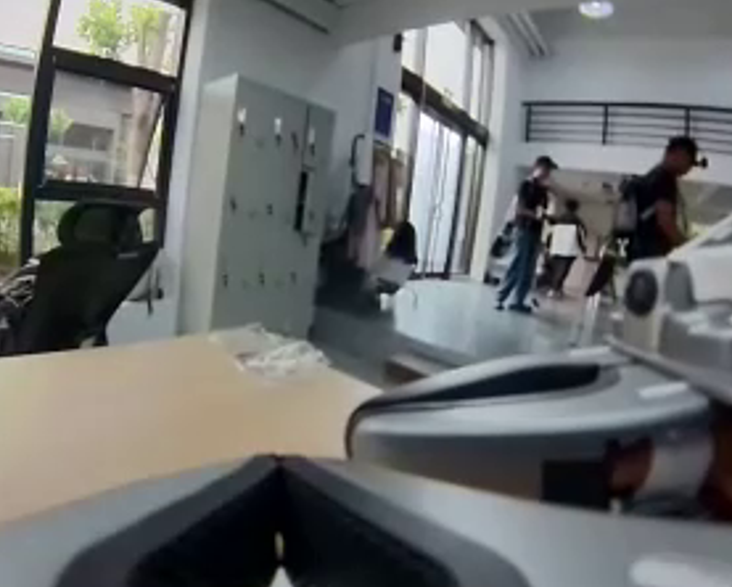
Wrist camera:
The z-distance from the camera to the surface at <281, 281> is 2.53 m.
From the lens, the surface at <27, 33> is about 1.42 m away.
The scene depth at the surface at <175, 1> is 2.02 m.
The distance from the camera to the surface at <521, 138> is 6.81 m.
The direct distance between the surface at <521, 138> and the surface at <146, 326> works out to 6.87 m.
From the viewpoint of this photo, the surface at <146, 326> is 2.18 m away.
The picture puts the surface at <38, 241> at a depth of 1.80 m.
